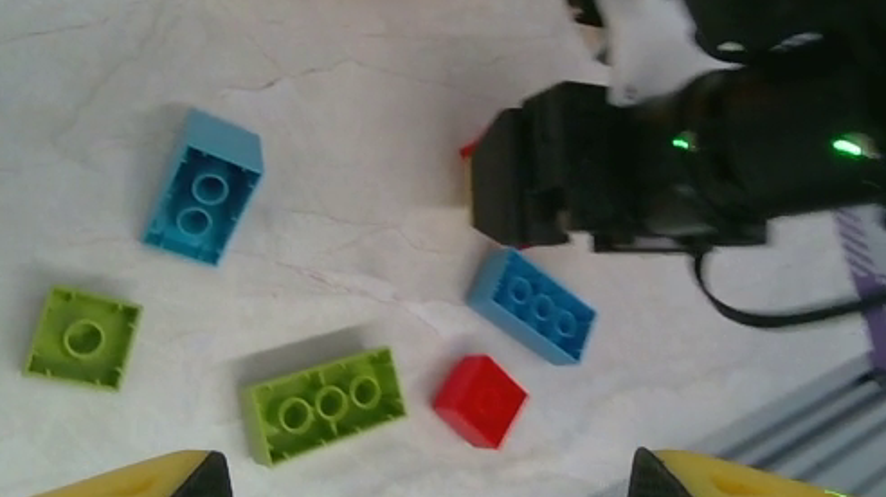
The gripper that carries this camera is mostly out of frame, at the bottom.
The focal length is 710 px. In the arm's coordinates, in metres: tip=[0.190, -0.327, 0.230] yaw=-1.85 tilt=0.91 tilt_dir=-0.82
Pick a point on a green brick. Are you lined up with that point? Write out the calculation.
Green brick: pixel (325, 404)
Where the gripper would land if lowered vertically: (117, 452)
Offset right in the image ~ 0.077 m
Offset up in the image ~ 0.019 m
Image right, in the arm's axes = (cos(yaw), sin(yaw)) = (cos(-1.85), sin(-1.85)) = (-0.276, -0.961)
Image up, in the arm's axes = (-sin(yaw), cos(yaw)) = (0.961, -0.276)
Move = offset right * image right + offset up * image up = 0.077 * (-0.276, -0.961) + 0.019 * (0.961, -0.276) = (-0.003, -0.079) m
Target = tip + move = (0.190, -0.327) + (-0.003, -0.079) = (0.187, -0.406) m
Distance to move = sqrt((-0.003)**2 + (-0.079)**2) = 0.079 m
Lined up (within 0.02 m)? 0.079 >= 0.02, so no
